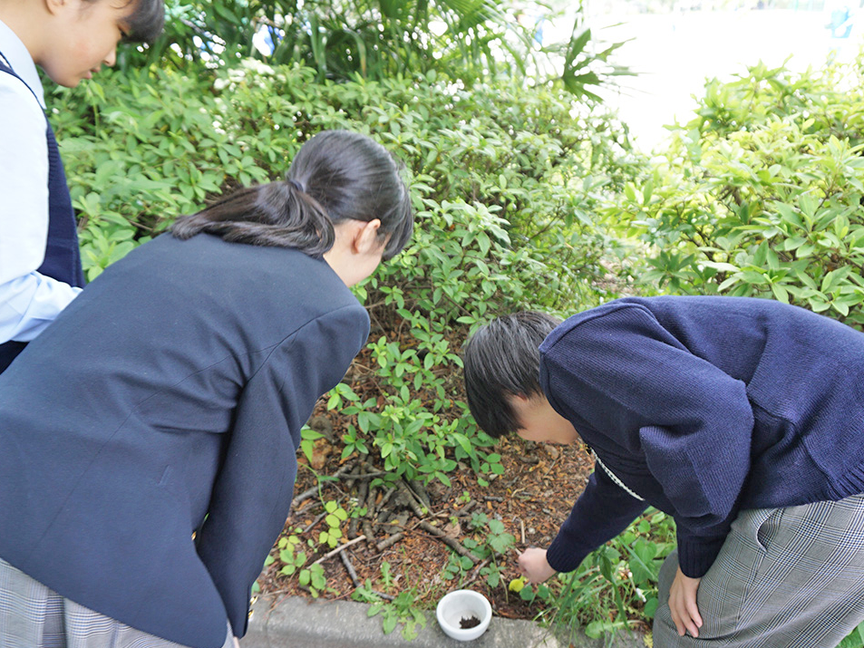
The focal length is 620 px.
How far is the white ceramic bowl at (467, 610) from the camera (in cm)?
204.7
